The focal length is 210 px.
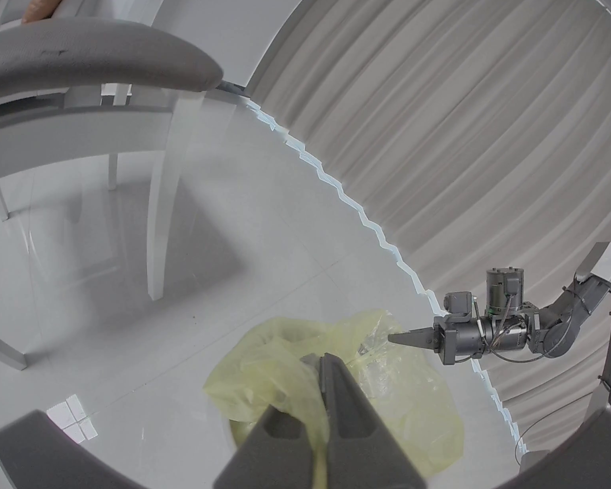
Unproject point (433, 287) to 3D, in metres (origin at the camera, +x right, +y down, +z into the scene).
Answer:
(0.826, 0.276, 1.167)

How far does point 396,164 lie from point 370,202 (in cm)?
30.1

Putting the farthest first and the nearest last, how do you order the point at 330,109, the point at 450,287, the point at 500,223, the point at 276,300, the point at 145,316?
the point at 330,109 → the point at 450,287 → the point at 500,223 → the point at 276,300 → the point at 145,316

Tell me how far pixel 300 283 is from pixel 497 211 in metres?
1.134

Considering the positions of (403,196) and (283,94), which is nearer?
(403,196)

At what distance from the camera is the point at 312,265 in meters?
0.751

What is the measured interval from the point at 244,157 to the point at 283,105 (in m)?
0.845

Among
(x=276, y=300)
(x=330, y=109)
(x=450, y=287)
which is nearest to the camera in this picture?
(x=276, y=300)

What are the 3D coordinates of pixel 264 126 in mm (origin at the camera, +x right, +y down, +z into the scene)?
(-324, -912, 1451)

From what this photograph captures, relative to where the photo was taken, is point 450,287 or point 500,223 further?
point 450,287

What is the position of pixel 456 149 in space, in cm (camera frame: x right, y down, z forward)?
(84.4, -54.9, 92.9)

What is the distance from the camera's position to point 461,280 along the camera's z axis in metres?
1.049

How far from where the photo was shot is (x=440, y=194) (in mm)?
1018

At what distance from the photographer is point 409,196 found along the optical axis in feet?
3.812

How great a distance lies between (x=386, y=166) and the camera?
118.9 centimetres

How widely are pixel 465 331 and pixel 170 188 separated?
15.07 inches

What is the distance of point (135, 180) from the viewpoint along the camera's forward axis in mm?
520

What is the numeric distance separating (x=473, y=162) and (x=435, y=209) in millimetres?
350

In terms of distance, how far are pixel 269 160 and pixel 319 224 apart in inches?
19.29

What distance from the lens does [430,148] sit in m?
1.007

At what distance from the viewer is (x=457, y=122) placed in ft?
2.866

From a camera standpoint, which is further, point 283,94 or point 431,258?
point 283,94

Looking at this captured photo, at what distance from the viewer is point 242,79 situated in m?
1.536
